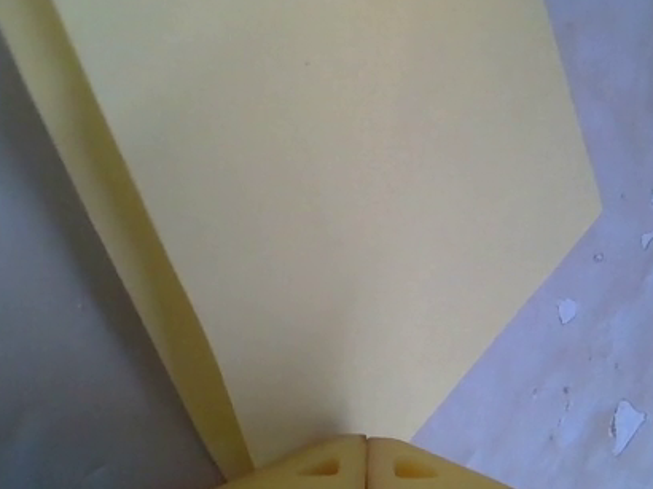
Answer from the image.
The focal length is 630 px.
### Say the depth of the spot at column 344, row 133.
about 0.092 m

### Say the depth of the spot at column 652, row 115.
about 0.150 m

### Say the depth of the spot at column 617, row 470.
about 0.148 m

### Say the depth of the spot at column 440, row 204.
about 0.105 m

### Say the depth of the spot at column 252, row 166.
about 0.083 m

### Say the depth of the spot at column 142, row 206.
about 0.075 m

